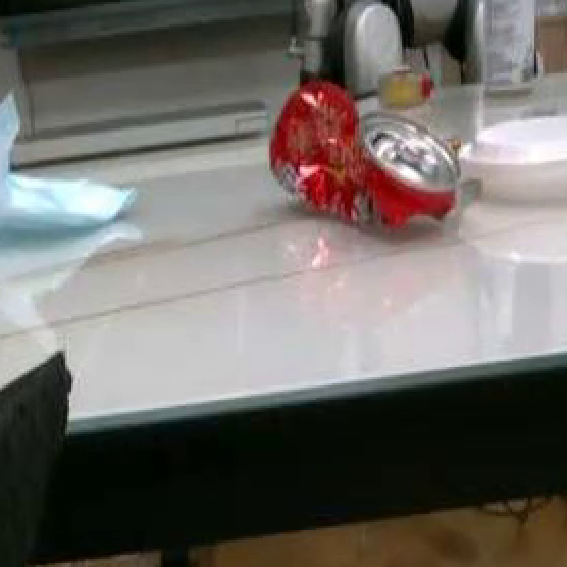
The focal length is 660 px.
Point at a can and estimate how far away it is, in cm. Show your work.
Pixel: (413, 172)
Edge pixels: (405, 119), (416, 214)
Span in pixels = √((416 - 405)² + (214 - 119)²) = 96 px
Actual span ≈ 4.6 cm
Depth = focal length · actual span / span in pixels = 660 · 4.6 / 96 = 31.6 cm
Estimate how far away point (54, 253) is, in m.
0.36
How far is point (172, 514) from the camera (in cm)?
22.0
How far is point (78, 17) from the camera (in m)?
2.28
